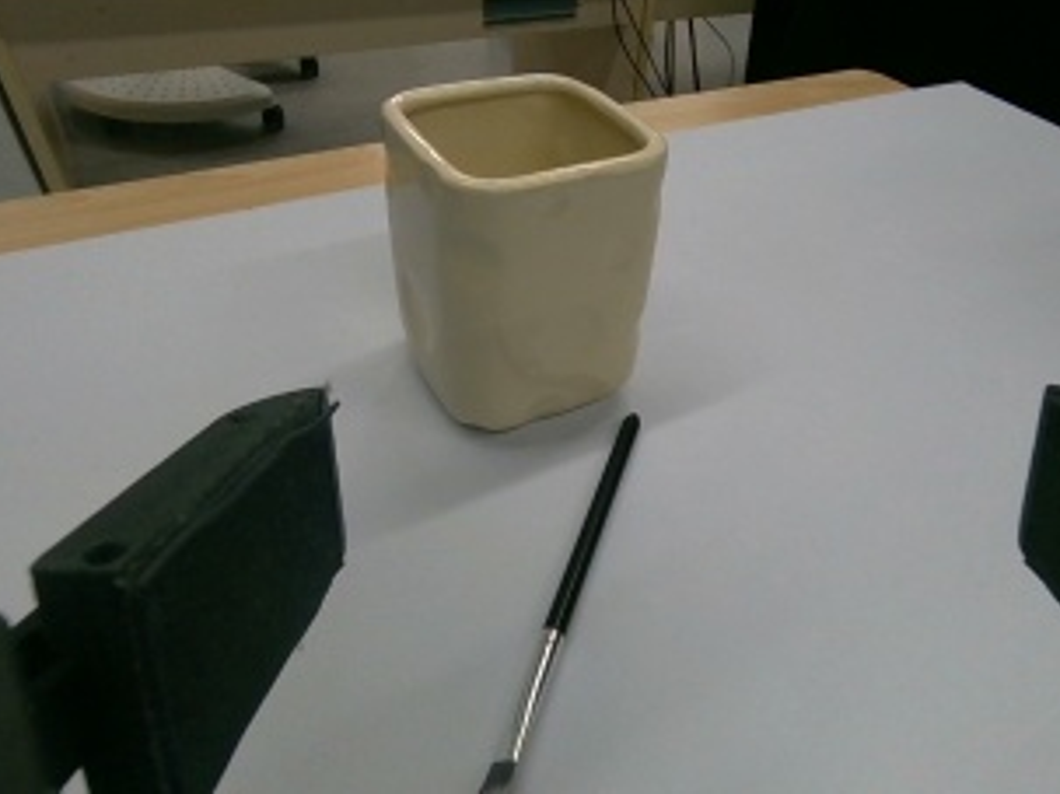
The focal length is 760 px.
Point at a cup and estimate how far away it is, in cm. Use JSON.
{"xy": [554, 316], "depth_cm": 26.2}
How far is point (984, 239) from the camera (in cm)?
45.2
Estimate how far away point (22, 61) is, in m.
1.149
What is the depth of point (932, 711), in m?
0.225
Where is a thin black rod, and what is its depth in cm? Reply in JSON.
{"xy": [571, 578], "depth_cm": 24.3}
